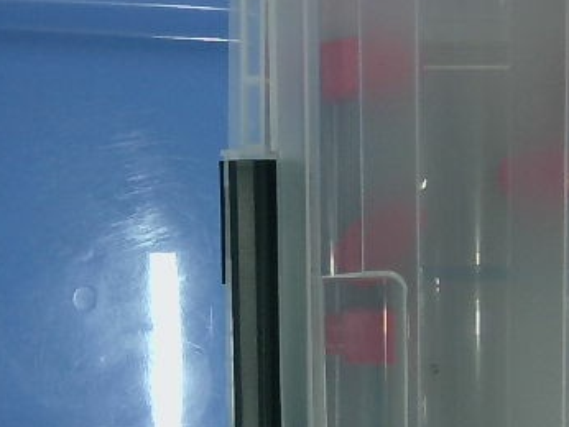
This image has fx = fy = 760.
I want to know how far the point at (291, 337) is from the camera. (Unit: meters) Approximately 0.315 m
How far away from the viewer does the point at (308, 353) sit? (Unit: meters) Approximately 0.318 m
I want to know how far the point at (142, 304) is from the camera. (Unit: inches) Approximately 19.3 in
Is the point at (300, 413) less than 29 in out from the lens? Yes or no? Yes
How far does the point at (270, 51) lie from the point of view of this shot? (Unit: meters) Approximately 0.322 m
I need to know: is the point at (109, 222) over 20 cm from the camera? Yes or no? Yes
